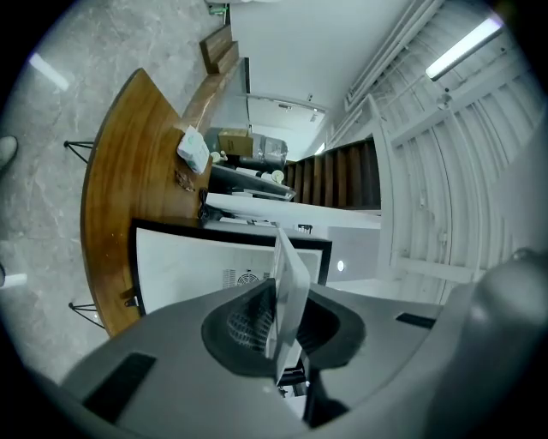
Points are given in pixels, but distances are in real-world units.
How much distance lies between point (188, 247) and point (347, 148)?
9.510 feet

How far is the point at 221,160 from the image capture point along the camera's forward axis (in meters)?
1.677

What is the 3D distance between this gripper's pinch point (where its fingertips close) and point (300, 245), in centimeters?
15.0

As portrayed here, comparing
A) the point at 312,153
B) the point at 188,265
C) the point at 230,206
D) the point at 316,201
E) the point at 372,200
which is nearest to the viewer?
the point at 188,265

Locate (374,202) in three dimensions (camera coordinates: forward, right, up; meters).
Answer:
(1.751, 1.539, 0.227)

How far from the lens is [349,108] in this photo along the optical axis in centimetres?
208.6

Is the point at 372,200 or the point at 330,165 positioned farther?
the point at 330,165

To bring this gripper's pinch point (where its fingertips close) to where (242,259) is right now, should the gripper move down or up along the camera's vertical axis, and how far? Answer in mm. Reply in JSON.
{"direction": "down", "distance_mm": 97}

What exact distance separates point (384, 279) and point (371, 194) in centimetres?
128.3

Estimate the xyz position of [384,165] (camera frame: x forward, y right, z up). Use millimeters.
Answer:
(1499, 1569, 764)

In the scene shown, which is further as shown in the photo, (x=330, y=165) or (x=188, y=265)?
(x=330, y=165)

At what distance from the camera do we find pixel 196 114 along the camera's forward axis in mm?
1081

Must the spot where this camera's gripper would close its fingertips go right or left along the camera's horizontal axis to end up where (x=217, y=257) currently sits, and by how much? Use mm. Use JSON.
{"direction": "left", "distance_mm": 221}

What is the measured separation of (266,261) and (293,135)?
4.541 m

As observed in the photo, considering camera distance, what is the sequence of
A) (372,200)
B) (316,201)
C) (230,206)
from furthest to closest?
(316,201) → (372,200) → (230,206)

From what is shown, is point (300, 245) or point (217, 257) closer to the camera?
point (300, 245)

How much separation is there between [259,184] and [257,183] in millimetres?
34

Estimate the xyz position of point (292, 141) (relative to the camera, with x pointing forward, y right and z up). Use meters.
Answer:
(4.235, 0.559, 2.697)

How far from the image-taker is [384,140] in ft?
4.763

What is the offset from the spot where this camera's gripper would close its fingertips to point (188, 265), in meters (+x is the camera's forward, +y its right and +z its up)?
(0.300, -0.334, -0.125)

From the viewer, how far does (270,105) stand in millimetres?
2770

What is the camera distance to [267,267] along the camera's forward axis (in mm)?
448

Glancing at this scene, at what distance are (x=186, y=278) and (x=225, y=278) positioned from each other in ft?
0.508

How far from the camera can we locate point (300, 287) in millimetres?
72

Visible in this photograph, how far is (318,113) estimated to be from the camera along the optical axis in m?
2.859

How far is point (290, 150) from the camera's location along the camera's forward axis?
186.34 inches

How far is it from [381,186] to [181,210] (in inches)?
88.30
